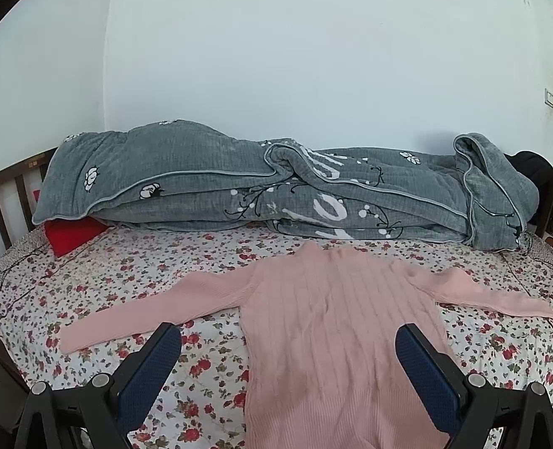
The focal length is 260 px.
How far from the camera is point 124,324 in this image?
1.262 feet

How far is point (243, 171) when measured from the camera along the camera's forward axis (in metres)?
0.71

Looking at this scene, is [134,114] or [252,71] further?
[134,114]

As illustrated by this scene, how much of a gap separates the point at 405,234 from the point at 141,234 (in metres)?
0.80

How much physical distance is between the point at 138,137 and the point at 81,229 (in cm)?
37.1

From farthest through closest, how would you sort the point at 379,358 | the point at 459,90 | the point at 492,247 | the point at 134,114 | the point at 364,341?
the point at 134,114 → the point at 459,90 → the point at 492,247 → the point at 364,341 → the point at 379,358

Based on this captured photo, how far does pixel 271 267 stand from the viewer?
561 millimetres

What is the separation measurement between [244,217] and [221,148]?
220mm

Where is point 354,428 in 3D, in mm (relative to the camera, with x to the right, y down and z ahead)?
(96, 251, 235)

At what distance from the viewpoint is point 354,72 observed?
0.83 m

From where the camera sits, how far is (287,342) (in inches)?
14.51

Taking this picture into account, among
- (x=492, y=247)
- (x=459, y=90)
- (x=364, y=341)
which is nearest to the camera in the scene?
(x=364, y=341)

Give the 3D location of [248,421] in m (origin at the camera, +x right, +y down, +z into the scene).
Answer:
(-0.039, 0.246, 0.254)

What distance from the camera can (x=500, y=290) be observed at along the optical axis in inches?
16.72

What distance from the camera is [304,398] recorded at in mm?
278

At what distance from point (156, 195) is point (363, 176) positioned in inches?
23.62

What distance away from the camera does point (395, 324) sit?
377 millimetres

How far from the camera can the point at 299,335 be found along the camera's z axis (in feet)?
1.24

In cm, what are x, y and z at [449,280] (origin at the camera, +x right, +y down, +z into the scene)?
(36.3, 10.8, 44.4)

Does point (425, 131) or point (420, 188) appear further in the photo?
point (425, 131)

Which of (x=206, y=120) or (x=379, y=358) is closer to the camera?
(x=379, y=358)

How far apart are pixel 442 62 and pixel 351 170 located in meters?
0.69

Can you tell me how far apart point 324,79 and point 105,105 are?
102.8 centimetres
